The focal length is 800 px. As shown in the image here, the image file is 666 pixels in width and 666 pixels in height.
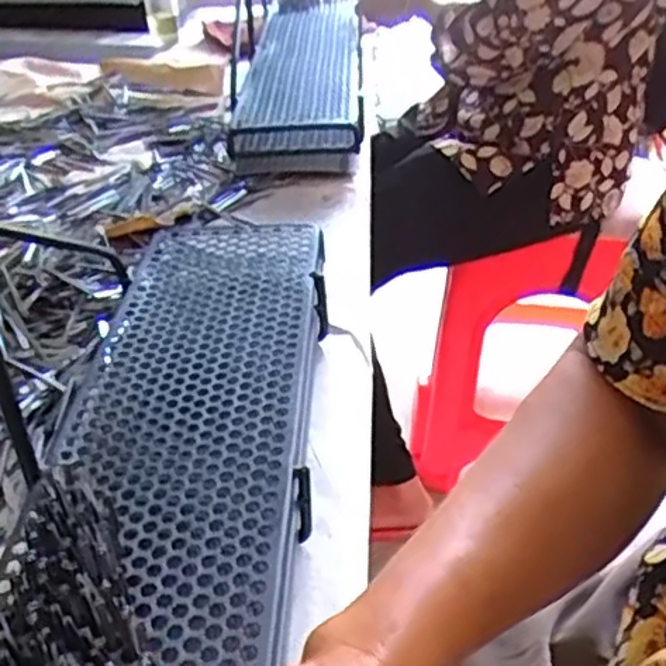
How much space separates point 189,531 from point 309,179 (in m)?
0.598

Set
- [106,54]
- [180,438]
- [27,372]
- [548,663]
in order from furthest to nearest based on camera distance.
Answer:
[106,54] → [27,372] → [180,438] → [548,663]

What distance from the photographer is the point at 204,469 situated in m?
0.450

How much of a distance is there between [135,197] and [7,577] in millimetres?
586

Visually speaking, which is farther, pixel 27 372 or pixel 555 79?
pixel 555 79

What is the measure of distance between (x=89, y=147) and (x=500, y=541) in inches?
34.26

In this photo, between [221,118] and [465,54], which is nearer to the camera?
[465,54]

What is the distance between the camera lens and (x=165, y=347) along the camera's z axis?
1.834ft

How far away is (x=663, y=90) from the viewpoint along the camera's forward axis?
1049 mm

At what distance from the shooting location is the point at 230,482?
43.9 centimetres

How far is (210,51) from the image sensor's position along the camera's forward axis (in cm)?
153.7

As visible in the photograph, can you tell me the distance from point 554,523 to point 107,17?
1363 mm

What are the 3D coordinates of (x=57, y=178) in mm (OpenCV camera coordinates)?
(-332, -186, 977)

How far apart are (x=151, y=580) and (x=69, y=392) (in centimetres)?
24.6

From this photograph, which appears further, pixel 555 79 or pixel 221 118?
pixel 221 118

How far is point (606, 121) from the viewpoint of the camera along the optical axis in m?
1.010

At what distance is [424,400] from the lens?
1.374 metres

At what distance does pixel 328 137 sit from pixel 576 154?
0.317 metres

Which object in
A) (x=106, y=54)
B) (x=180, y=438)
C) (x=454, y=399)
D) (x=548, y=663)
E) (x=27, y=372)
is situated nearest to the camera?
(x=548, y=663)

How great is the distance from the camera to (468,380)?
123.0 centimetres

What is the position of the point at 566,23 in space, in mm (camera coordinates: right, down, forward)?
(274, -362, 949)

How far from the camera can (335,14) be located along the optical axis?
1.360m

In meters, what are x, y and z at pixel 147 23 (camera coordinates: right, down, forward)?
(-0.337, -0.561, 1.479)
